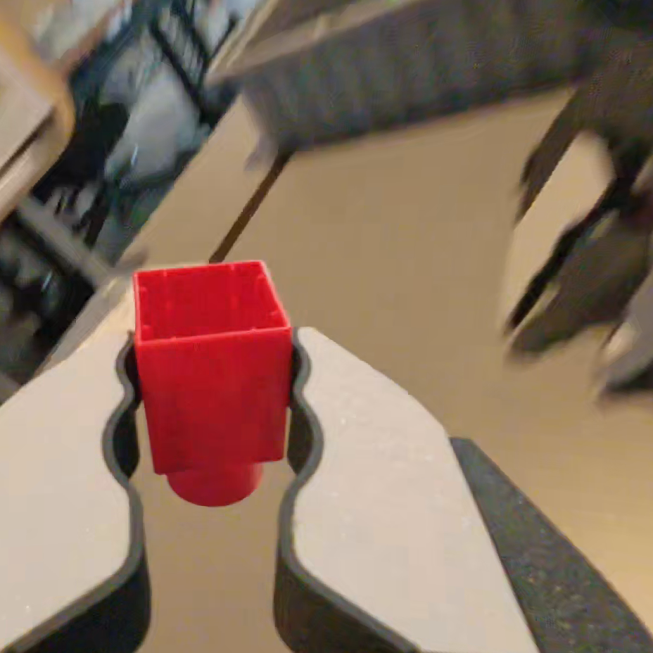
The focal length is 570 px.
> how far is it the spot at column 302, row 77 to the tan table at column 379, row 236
around 7.6 inches
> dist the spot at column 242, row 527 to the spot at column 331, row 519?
around 10.9 inches
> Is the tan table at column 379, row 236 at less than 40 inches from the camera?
yes
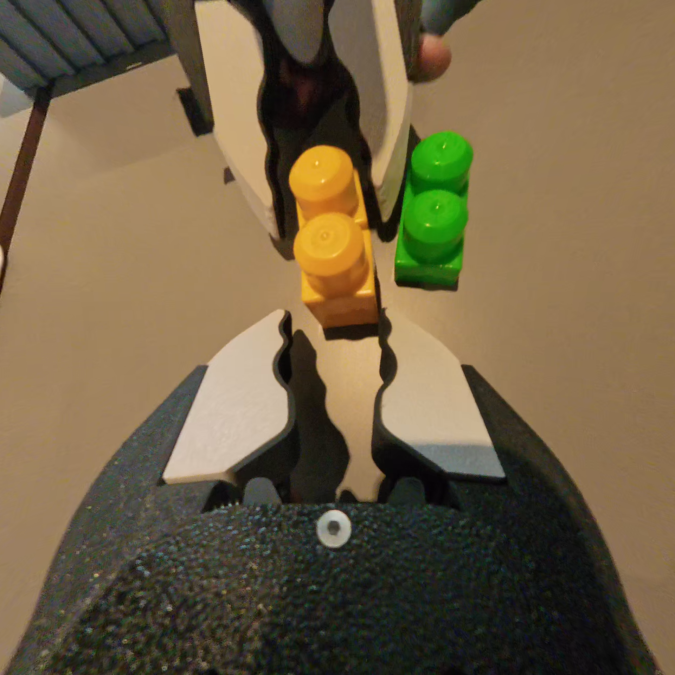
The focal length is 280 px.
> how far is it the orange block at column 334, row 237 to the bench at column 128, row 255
around 6.9 inches
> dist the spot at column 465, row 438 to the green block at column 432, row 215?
around 3.6 inches
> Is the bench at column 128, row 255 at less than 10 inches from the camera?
yes
